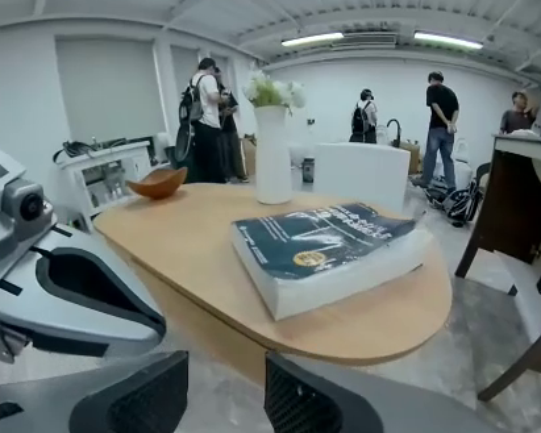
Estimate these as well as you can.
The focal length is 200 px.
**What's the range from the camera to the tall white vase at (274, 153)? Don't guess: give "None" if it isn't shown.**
0.49 m.

